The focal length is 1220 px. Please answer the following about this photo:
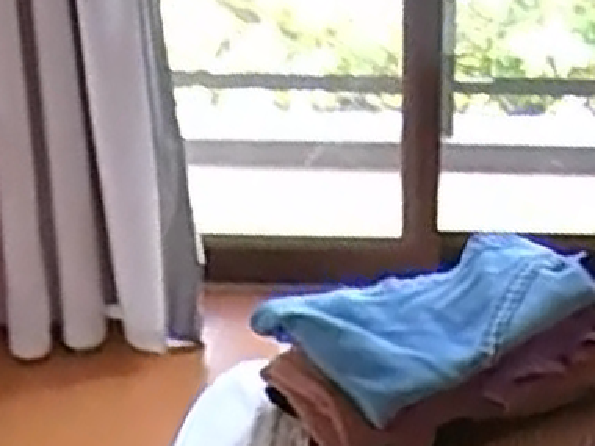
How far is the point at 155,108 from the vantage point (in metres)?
2.19

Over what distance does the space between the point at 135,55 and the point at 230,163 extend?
825mm

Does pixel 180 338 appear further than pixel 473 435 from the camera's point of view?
Yes

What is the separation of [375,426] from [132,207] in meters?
1.36

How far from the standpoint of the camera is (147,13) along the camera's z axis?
214.9 centimetres

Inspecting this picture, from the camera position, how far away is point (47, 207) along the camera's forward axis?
7.371ft

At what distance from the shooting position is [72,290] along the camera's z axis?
227.0 cm

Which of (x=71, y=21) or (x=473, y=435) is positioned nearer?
(x=473, y=435)

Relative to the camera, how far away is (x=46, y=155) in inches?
87.94

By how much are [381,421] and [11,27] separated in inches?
57.33

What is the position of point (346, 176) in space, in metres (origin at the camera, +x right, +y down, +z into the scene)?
(0.118, -0.111, 2.907)

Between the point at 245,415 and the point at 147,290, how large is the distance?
3.869ft

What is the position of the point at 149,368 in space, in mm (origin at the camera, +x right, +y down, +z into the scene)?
(-261, 261, 2235)

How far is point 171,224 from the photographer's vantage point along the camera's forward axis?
2.29 meters

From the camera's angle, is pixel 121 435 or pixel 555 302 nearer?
pixel 555 302

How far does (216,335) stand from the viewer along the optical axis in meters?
2.27

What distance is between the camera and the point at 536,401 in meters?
0.95

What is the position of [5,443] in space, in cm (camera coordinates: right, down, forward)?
(-50.3, 38.6, 220.9)

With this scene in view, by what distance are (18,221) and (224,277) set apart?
38.0 cm

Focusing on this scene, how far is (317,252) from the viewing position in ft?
7.94

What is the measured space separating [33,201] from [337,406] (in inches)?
55.97
